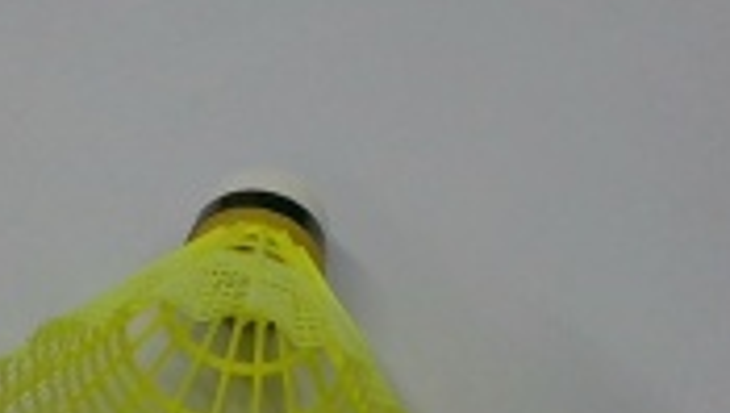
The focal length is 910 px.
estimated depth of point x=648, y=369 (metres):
0.180
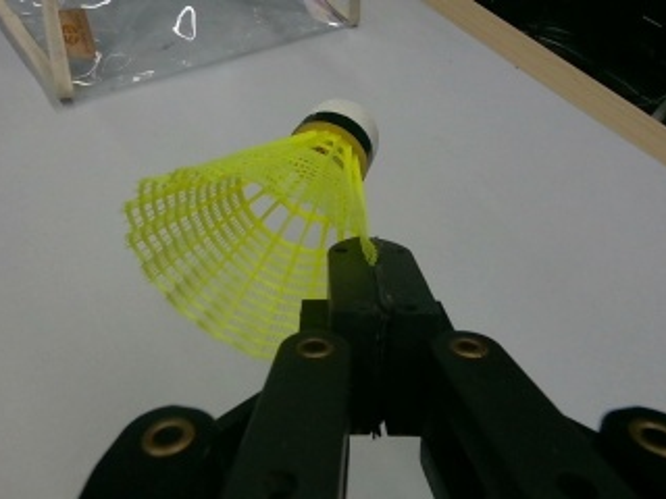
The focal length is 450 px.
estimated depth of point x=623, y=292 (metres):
0.264
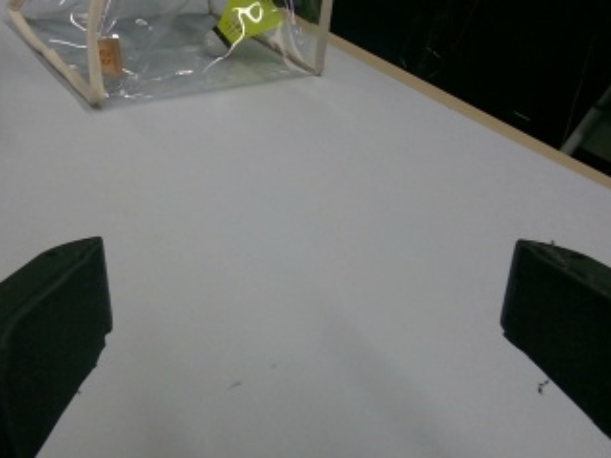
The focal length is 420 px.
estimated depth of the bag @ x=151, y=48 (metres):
0.409
